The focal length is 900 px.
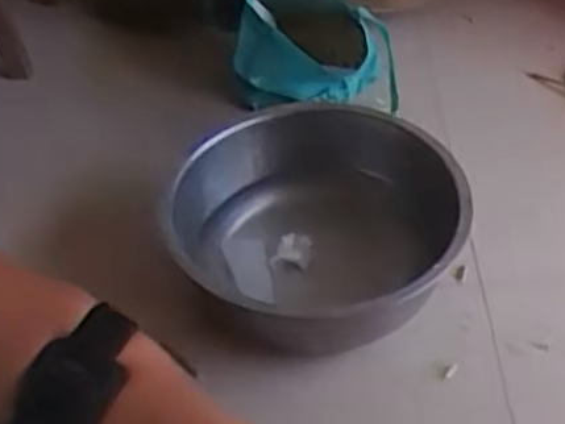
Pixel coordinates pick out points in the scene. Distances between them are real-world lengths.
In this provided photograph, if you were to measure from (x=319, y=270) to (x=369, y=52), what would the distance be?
395 millimetres

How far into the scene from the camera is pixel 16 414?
1.298ft

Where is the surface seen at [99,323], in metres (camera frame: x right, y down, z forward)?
(-0.082, 0.050, 0.411)

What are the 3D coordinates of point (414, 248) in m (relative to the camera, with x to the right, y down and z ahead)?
(0.186, 0.051, 1.257)

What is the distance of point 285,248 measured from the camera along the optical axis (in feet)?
4.143

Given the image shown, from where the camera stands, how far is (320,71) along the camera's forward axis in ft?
4.713

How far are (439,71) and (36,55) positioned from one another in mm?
820

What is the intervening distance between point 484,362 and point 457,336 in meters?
0.051

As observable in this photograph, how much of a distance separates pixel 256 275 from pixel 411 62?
20.72 inches

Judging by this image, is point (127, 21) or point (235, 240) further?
point (127, 21)

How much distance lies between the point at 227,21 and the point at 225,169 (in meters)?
0.555

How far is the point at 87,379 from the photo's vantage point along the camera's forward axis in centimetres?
38.9

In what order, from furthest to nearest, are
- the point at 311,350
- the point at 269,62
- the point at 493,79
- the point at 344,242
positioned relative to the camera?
the point at 493,79
the point at 269,62
the point at 344,242
the point at 311,350

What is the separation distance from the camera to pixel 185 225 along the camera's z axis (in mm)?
1216

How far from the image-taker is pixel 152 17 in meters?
1.876

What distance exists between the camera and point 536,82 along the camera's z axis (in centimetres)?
154.8

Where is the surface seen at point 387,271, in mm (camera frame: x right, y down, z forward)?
(146, 83, 1241)

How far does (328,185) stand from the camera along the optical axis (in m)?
1.362

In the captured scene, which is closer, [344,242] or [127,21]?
[344,242]

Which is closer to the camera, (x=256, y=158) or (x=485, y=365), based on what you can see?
(x=485, y=365)

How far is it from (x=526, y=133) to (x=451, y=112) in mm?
144

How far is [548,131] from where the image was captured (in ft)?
4.789

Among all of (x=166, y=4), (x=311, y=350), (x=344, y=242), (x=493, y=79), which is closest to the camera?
(x=311, y=350)
